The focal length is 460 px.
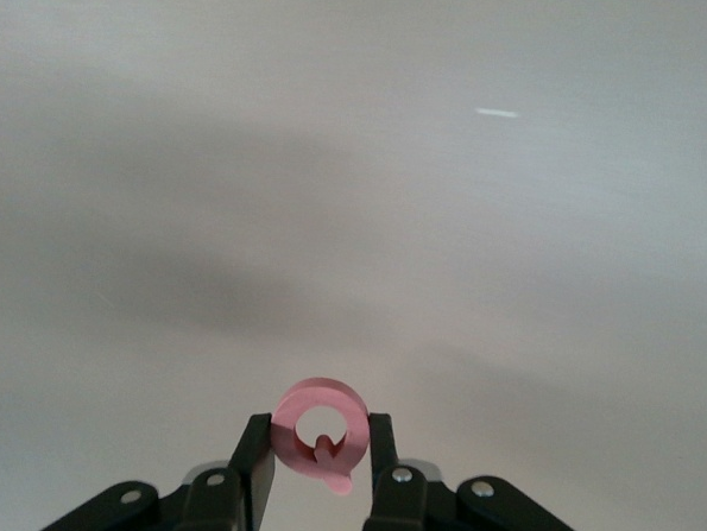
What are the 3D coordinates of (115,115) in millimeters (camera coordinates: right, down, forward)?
(-127, -80, 243)

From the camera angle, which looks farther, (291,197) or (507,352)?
(507,352)

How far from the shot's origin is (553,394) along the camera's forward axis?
27.9 centimetres

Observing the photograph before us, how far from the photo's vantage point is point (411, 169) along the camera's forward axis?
0.814ft

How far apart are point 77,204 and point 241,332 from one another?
0.380 ft

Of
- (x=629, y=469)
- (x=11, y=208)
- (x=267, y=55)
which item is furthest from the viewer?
(x=629, y=469)

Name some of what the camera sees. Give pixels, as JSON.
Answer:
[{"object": "pink letter", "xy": [321, 432]}]

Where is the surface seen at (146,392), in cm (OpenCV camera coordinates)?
(-12.8, 7.9, 28.2)

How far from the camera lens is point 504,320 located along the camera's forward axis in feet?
0.881

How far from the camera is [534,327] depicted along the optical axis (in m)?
0.269

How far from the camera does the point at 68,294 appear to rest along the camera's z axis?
10.51 inches

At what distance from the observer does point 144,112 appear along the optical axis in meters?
0.242

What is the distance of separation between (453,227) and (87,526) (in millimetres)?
209

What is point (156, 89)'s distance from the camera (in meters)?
0.240

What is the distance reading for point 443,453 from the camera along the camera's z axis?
0.290 meters

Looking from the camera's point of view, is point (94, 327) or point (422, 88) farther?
point (94, 327)

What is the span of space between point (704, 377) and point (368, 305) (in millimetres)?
207

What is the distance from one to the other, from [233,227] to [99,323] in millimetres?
103
